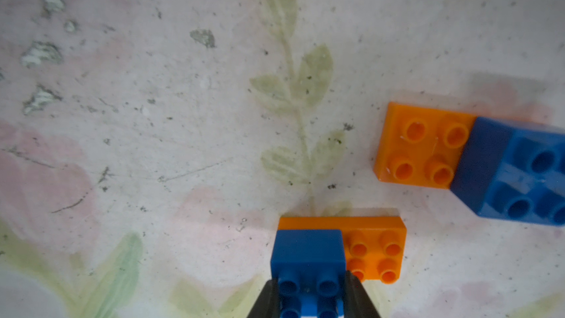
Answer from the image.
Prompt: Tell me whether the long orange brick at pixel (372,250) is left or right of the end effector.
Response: right

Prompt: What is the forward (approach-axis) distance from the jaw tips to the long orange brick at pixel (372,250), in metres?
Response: 0.019

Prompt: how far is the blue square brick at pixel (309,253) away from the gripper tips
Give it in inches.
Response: 0.6

